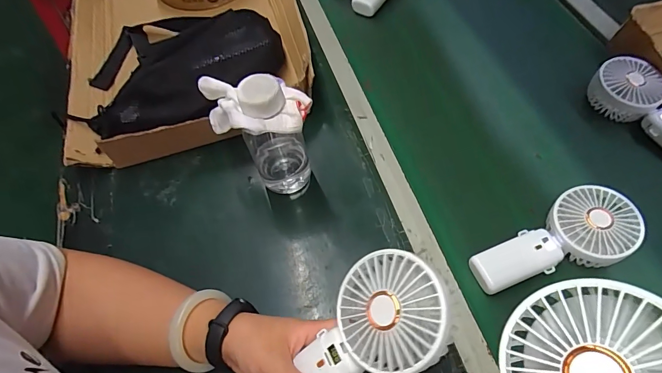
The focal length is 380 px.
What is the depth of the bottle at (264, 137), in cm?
43.2
